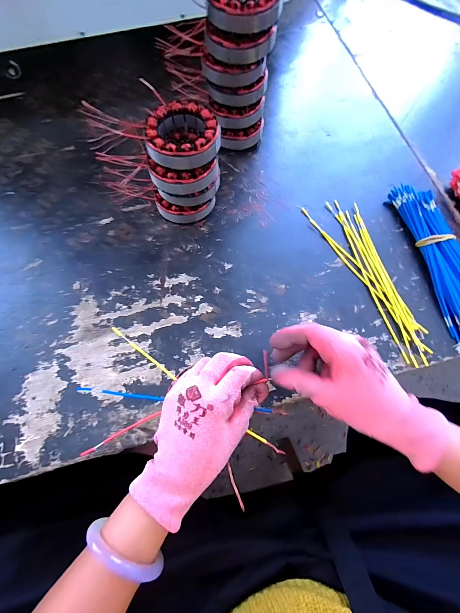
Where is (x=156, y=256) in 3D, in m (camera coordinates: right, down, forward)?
(-0.106, -0.071, 0.397)

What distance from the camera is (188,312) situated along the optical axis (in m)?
0.366

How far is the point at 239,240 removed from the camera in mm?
408

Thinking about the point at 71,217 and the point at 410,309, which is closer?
the point at 410,309

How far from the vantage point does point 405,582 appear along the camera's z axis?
0.321m

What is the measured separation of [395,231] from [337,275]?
121 millimetres

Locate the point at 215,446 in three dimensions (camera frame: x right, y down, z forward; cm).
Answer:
(-1.2, 11.8, 23.4)

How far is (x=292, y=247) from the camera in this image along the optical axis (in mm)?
404

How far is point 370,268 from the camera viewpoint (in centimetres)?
38.4

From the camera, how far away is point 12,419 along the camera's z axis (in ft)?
1.022

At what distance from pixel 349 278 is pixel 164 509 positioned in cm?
33.7

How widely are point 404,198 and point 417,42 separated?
1.466 feet

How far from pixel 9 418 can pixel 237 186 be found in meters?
0.430

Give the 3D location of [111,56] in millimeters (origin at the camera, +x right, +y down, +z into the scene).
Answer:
(-234, -494, 549)

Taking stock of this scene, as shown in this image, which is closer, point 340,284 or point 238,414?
point 238,414

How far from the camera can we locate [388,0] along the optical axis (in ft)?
2.071

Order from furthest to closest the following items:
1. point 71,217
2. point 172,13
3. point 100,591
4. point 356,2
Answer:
1. point 356,2
2. point 172,13
3. point 71,217
4. point 100,591

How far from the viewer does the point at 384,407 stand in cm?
22.8

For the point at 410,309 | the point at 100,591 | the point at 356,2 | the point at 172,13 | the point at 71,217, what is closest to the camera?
the point at 100,591

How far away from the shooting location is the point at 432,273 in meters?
0.376

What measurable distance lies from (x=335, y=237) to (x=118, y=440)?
385 millimetres

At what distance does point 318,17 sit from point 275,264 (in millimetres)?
614
